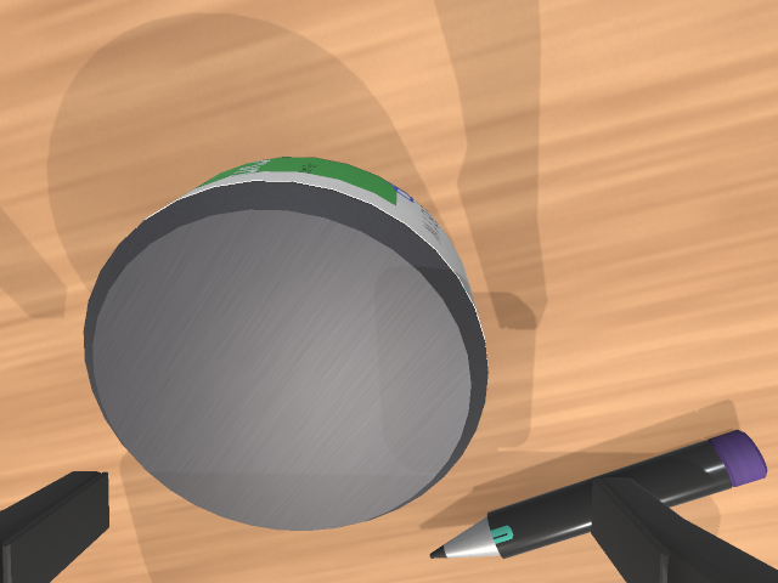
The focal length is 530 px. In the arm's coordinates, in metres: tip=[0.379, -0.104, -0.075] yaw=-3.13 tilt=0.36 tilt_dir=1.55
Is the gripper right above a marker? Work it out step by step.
Marker: pixel (574, 499)
Going straight down, the gripper lands at: (349, 496)
Offset right in the image: about 0.061 m
Offset up in the image: about -0.025 m
Image right, in the arm's axes = (cos(yaw), sin(yaw)) = (cos(-3.13), sin(-3.13)) = (-1.000, -0.012)
Image up, in the arm's axes = (-sin(yaw), cos(yaw)) = (0.012, -1.000)
Move = offset right * image right + offset up * image up = 0.061 * (-1.000, -0.012) + (-0.025) * (0.012, -1.000) = (-0.061, 0.024) m
Target = tip + move = (0.379, -0.104) + (-0.061, 0.024) = (0.318, -0.080) m
Distance to move = sqrt((-0.061)^2 + 0.024^2) = 0.066 m
Lined up (within 0.02 m)? 0.066 >= 0.02, so no
